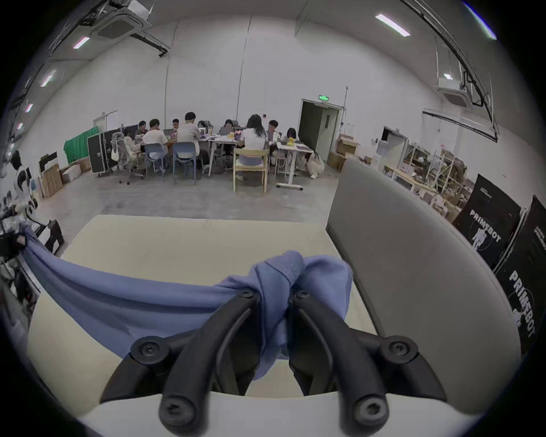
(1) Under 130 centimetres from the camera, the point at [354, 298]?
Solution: Yes
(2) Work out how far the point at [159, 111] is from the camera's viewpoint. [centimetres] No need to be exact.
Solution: Approx. 384 centimetres
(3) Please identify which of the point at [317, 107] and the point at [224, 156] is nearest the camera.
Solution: The point at [224, 156]
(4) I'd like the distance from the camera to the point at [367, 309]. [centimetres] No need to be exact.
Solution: Approx. 59 centimetres
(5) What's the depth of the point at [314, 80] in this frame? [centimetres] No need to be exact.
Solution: Approx. 399 centimetres
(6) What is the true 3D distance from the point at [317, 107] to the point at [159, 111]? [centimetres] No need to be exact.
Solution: Approx. 585 centimetres
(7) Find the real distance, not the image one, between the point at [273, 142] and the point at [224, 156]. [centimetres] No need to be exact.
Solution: Approx. 161 centimetres
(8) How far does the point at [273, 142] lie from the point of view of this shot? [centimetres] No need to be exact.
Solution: Approx. 305 centimetres
